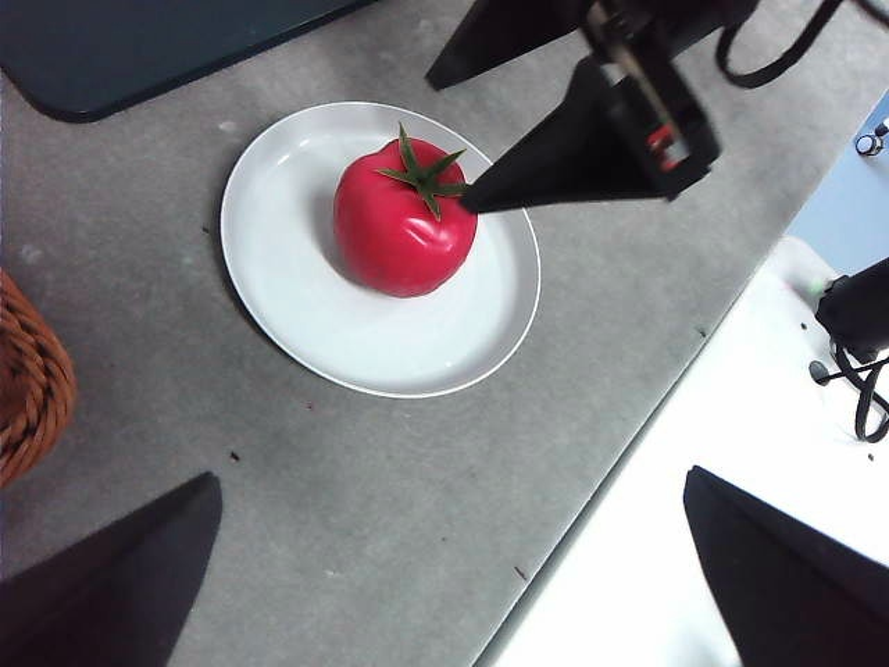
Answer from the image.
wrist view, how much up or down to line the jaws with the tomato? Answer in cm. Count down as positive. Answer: -1.0
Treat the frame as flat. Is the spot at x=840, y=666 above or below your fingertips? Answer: Below.
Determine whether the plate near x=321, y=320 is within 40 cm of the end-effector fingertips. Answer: Yes.
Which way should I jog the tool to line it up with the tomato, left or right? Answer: left
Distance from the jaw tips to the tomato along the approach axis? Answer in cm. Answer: 20.5
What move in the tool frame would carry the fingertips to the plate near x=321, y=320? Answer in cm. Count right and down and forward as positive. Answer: (-7.3, 4.2, 21.8)
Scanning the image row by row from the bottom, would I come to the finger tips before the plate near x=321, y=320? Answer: Yes.
